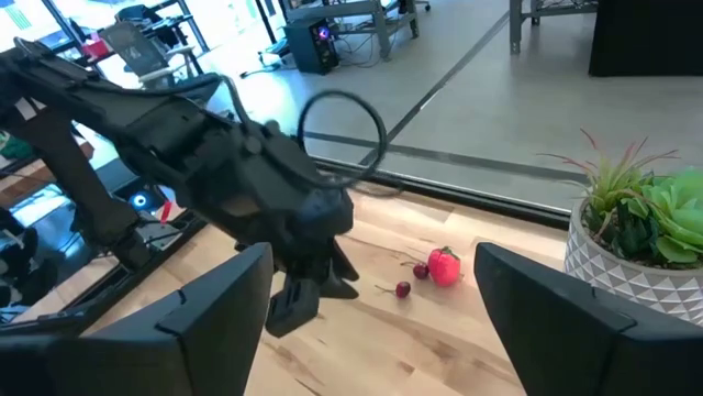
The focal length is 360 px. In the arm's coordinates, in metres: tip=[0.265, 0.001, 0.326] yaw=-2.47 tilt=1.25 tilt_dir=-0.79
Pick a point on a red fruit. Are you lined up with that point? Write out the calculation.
Red fruit: at (443, 262)
Going straight down, the gripper lands: below the image
Error right in the image ~ 0.022 m
Error up in the image ~ 0.237 m
Image right, in the arm's axes = (cos(yaw), sin(yaw)) = (cos(-2.47), sin(-2.47)) = (-0.783, -0.622)
Image up, in the arm's axes = (-sin(yaw), cos(yaw)) = (0.622, -0.783)
Move = error right * image right + error up * image up = 0.022 * (-0.783, -0.622) + 0.237 * (0.622, -0.783) = (0.130, -0.199) m
Goal = tip + move = (0.265, 0.001) + (0.130, -0.199) = (0.395, -0.198) m
Length of the move = sqrt(0.130**2 + (-0.199)**2) = 0.238 m
Lined up (within 0.02 m)? 0.238 >= 0.02, so no
